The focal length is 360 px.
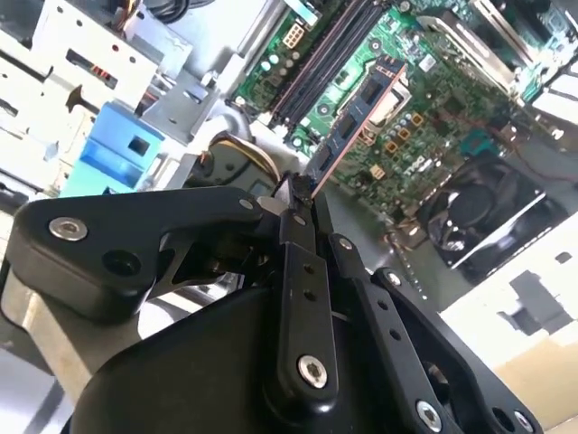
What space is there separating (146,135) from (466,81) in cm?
30.9

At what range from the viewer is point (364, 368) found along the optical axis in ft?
0.253

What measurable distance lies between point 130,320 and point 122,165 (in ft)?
0.604

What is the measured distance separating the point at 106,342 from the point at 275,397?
32 millimetres

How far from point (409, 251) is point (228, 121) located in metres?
0.238

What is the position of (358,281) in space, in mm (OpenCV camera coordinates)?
(19, 18, 97)

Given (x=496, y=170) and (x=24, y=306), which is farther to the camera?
(x=496, y=170)

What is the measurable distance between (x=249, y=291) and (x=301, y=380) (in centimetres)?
3.0

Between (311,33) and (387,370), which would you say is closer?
(387,370)

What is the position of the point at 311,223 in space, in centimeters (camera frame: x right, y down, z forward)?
(0.8, 0.3, 12.4)

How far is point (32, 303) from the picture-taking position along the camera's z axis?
0.220 feet

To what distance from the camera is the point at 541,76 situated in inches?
13.81

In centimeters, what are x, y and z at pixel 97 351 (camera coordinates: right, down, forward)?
(-3.4, 2.4, 6.3)

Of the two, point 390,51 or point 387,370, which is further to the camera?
point 390,51

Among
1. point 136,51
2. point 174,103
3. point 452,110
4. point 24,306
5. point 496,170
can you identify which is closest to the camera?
point 24,306

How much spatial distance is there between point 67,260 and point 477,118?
406 mm

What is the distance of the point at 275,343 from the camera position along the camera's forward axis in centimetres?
6.8

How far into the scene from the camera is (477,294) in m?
0.289

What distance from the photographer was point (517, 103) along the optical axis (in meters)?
0.296

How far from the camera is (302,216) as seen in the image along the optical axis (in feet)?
0.413

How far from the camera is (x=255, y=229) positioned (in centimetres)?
10.9

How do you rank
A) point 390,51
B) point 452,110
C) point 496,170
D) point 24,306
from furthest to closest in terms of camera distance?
point 452,110 > point 390,51 > point 496,170 > point 24,306

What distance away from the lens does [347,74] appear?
13.63 inches
